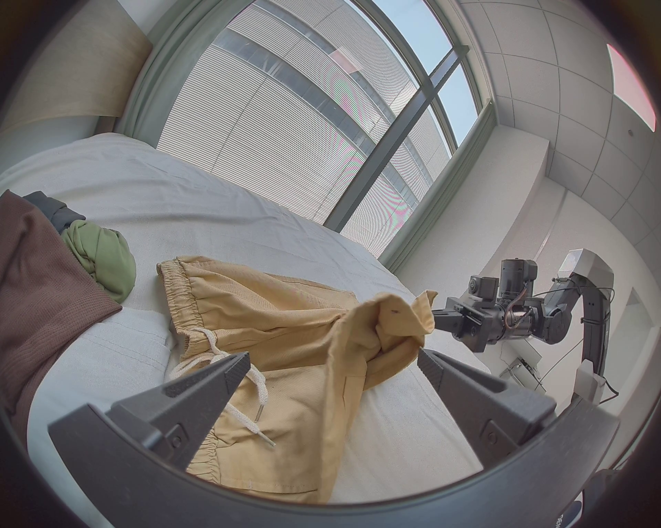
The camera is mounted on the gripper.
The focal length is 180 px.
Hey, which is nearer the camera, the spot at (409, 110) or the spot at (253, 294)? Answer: Pretty sure it's the spot at (253, 294).
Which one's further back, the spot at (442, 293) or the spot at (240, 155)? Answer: The more distant is the spot at (442, 293).
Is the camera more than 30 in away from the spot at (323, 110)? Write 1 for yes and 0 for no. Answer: 1
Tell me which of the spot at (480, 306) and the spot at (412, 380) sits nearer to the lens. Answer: Pretty sure it's the spot at (480, 306).
